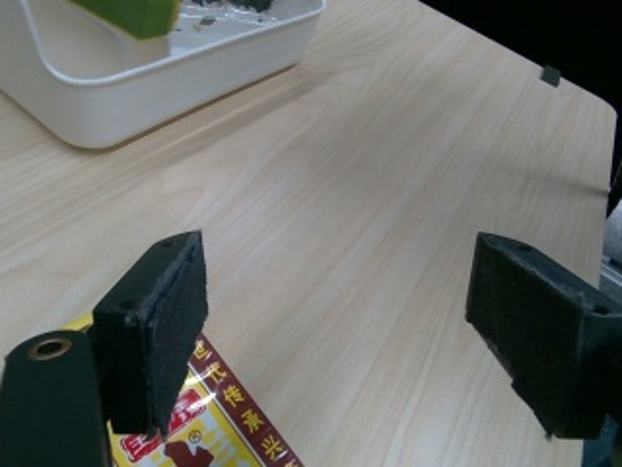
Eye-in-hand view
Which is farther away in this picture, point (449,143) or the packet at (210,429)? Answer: point (449,143)
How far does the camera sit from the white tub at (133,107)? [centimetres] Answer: 22 cm
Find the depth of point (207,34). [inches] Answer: 13 in
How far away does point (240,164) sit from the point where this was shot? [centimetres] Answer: 26 cm
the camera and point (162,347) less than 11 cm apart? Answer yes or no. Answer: yes
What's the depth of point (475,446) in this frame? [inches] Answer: 8 in
